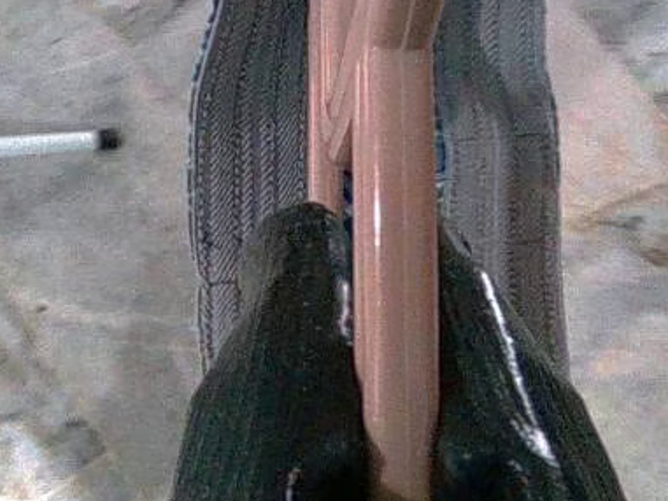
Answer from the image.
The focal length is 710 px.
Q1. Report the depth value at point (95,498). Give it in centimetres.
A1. 71.5 centimetres

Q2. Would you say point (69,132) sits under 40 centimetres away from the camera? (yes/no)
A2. no

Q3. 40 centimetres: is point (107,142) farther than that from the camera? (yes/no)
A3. yes

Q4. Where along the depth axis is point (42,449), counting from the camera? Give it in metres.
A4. 0.738 metres

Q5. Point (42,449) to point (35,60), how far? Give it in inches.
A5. 20.8 inches

